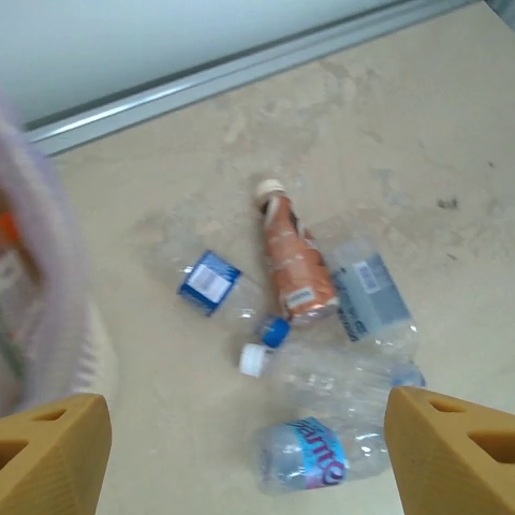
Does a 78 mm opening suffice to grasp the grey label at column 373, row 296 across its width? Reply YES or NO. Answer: YES.
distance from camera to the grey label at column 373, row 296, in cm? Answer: 41.6 cm.
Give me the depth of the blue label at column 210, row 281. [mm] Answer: 398 mm.
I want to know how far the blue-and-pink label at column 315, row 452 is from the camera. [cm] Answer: 33.9 cm.
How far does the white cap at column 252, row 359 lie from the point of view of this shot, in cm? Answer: 40.2 cm.
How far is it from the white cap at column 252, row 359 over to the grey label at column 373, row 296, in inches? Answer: 5.3 in.
